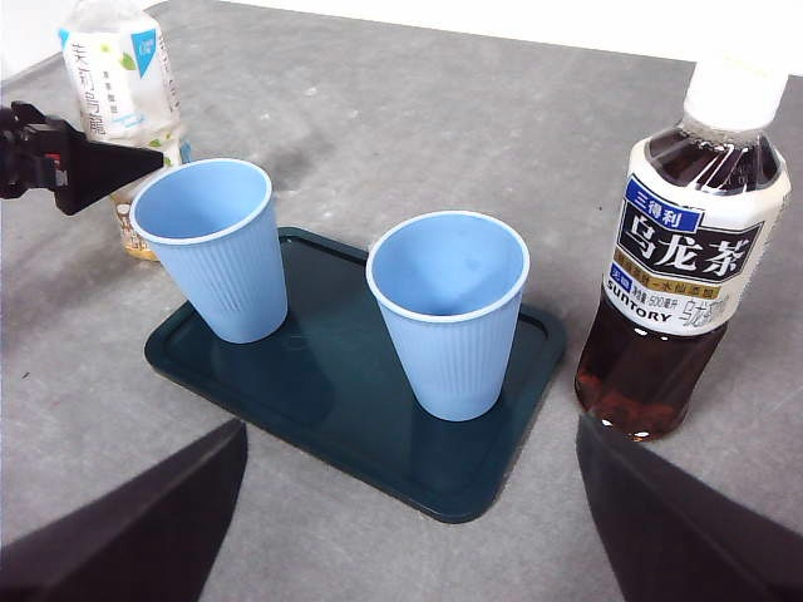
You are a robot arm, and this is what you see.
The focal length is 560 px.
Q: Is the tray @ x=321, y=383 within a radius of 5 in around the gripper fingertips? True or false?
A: False
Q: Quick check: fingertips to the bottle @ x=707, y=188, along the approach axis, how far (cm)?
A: 10.8 cm more.
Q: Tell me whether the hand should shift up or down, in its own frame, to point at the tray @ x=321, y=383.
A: Shift down.
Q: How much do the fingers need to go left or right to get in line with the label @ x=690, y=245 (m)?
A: Should be 0.109 m right.
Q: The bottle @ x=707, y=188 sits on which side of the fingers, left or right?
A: From what I can see, right.
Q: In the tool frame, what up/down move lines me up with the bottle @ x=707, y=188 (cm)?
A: It's 3.4 cm up.
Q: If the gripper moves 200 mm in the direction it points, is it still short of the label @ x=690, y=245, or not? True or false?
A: False
